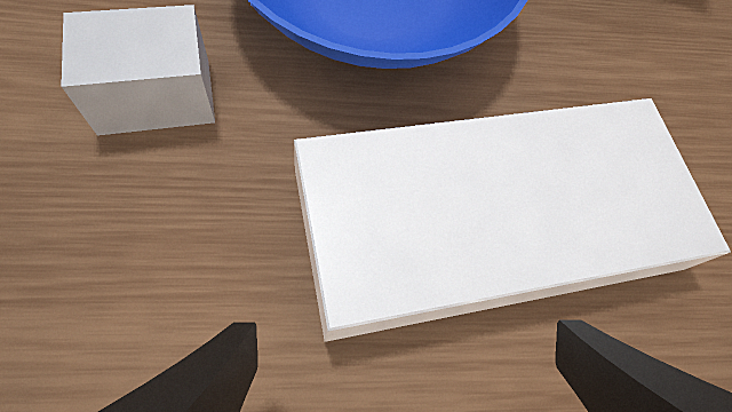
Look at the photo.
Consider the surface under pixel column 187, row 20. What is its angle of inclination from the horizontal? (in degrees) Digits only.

0

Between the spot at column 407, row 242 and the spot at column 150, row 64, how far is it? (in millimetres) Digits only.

115

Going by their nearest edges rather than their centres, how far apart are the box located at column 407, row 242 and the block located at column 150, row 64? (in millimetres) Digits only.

41

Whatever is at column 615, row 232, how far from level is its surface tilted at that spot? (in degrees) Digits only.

0

